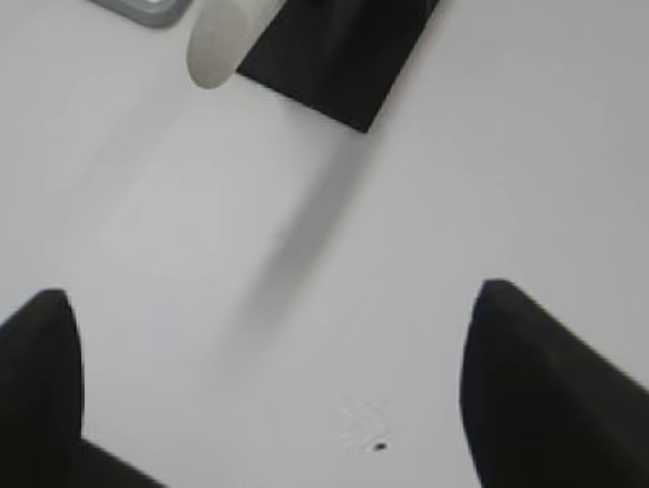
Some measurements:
What's the straight distance from point (39, 437) over to point (7, 88)?
(1) 25.8 inches
(2) 12.6 inches
Answer: (2) 12.6 inches
Of point (287, 458) and point (68, 73), which one is farther from the camera?
(1) point (68, 73)
(2) point (287, 458)
Answer: (1) point (68, 73)
what depth is point (591, 107) at
(1) 66.8 inches
(2) 16.2 inches
(3) 41.7 inches
(4) 26.0 inches
Answer: (2) 16.2 inches
